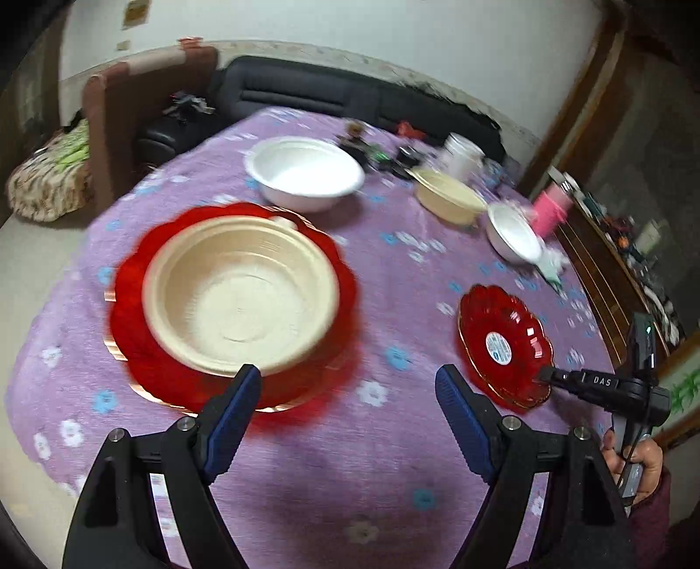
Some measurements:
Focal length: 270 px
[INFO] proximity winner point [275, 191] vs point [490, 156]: point [275, 191]
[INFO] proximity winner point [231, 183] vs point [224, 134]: point [231, 183]
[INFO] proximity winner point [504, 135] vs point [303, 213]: point [303, 213]
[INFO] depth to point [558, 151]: 45.8 inches
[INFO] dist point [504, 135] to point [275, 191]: 75.7 inches
